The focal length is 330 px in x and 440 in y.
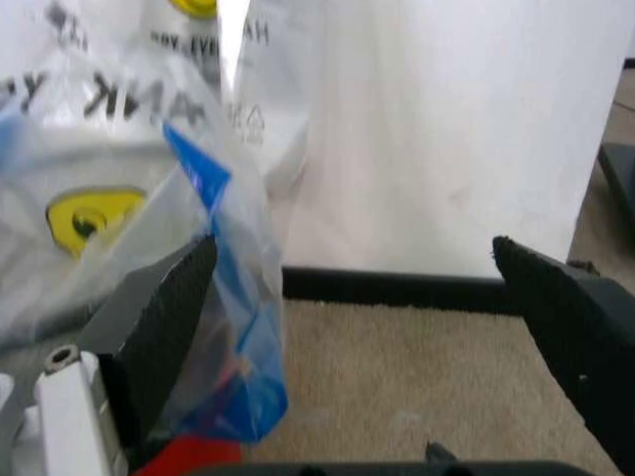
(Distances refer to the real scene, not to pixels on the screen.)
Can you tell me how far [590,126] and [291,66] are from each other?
0.403 metres

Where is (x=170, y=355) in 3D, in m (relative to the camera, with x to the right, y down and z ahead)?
(-0.039, 0.023, 0.087)

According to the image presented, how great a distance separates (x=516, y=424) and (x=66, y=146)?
1.708 feet

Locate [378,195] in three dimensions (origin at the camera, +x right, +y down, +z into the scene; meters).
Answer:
(0.093, -0.050, 0.510)

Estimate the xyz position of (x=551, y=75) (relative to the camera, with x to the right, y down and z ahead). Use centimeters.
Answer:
(30.1, -15.7, 42.4)

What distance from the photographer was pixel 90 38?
0.240m

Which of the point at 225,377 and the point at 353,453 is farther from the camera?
the point at 353,453

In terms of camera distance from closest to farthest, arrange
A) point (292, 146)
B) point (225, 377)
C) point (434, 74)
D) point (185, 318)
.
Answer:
point (185, 318) < point (225, 377) < point (292, 146) < point (434, 74)

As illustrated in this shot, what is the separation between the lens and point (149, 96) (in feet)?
0.784

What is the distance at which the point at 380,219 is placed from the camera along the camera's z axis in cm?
52.4

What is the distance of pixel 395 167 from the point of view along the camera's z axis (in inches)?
19.35

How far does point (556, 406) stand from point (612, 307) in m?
0.457

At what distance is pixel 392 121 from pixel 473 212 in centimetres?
16.5

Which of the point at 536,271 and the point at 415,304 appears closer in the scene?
the point at 536,271

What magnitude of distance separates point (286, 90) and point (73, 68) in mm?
183

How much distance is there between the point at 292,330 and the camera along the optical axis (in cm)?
54.7

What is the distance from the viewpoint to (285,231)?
55.2 cm

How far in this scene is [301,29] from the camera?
1.134 feet

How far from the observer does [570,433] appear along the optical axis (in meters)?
0.405

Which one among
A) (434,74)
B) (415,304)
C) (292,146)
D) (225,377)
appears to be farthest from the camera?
(415,304)

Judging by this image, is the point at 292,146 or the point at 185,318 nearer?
the point at 185,318

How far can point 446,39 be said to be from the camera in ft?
1.389

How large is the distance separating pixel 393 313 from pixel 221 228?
0.420 meters
